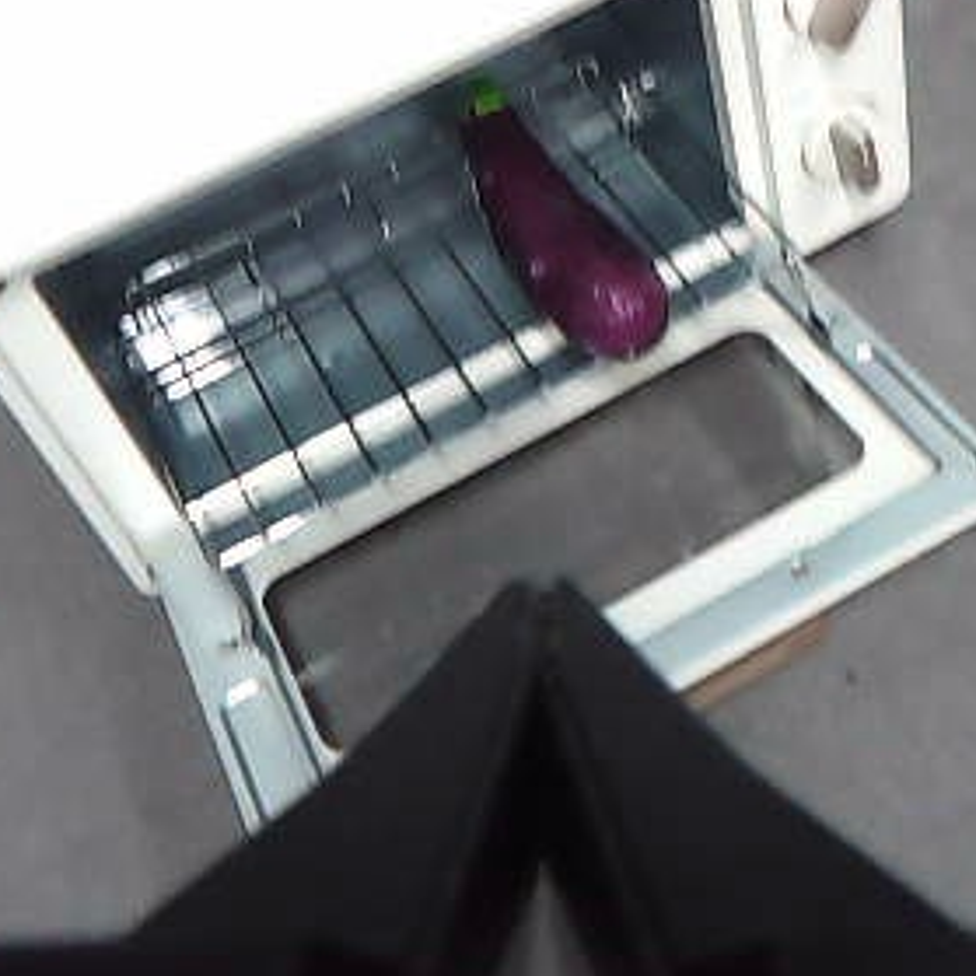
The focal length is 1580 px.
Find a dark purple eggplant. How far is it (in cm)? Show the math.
Position in the image: (568, 257)
Opposite edges: (511, 267), (583, 201)
Size in the image = √((583 - 511)² + (267 - 201)²) = 98 px
Actual size ≈ 3.7 cm
Depth = focal length × actual size / size in the image = 1580 × 3.7 / 98 = 59.7 cm
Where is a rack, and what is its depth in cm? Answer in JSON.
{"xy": [313, 348], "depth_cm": 69.0}
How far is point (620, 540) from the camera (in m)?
0.63
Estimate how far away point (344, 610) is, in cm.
63.8
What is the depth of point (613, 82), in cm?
73.7
